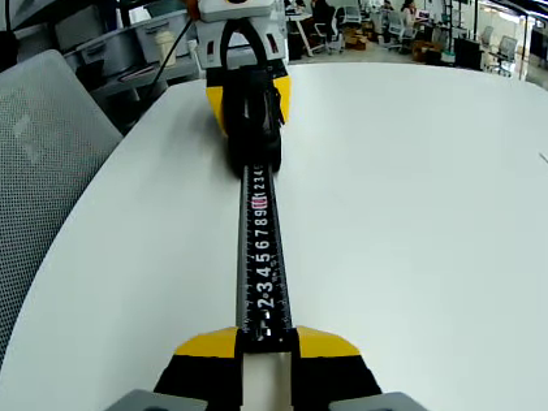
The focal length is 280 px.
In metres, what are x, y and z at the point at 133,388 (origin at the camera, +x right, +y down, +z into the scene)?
(-0.075, 0.099, 0.109)

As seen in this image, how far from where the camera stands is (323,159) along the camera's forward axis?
0.254m

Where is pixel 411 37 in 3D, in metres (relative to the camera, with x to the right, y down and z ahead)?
(2.478, -2.987, 3.782)

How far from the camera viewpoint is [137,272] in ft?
0.562

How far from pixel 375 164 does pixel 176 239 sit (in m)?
0.184

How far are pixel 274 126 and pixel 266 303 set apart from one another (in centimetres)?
14.4

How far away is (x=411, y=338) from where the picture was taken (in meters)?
0.120

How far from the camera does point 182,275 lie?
0.551 ft

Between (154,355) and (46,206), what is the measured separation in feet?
0.751

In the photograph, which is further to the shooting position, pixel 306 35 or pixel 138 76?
pixel 306 35

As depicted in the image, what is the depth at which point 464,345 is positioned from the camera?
4.28 inches

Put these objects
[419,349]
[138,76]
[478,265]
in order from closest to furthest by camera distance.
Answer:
[419,349] → [478,265] → [138,76]

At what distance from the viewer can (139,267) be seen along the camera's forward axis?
174 mm

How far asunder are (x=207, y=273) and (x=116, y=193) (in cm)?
15.5

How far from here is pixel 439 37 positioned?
3455mm

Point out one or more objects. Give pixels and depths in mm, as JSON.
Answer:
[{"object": "blade", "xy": [263, 254], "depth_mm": 160}]

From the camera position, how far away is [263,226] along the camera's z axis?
0.177 metres

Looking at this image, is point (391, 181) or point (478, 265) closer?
point (478, 265)
